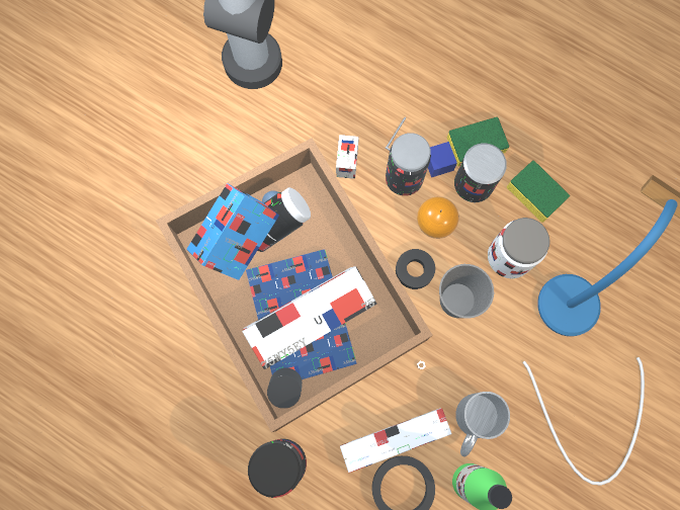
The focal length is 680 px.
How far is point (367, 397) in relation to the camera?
1161 mm

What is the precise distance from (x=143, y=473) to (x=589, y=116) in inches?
40.28

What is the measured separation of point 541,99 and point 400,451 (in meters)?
0.708

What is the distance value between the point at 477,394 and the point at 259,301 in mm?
400

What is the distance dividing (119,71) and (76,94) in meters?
0.090

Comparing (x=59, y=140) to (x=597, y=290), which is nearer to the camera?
(x=597, y=290)

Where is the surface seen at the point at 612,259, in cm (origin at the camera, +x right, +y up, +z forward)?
(49.7, -0.8, 121.6)

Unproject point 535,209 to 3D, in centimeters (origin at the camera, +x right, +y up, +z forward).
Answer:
(35.4, 8.1, 121.4)

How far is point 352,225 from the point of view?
3.898 feet

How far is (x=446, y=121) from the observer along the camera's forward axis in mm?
1280

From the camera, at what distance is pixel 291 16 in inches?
52.47

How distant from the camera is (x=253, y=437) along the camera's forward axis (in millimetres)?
1147

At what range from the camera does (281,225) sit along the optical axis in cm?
114.3

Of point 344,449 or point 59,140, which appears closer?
point 344,449

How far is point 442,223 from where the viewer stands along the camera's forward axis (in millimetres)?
1166

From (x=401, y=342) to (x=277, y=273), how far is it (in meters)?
0.246

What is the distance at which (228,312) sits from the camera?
1194 millimetres

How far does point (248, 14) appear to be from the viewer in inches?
43.23

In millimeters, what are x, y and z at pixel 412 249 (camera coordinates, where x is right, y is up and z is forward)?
(128, 10, 1202)

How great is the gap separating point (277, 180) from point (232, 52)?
245 mm
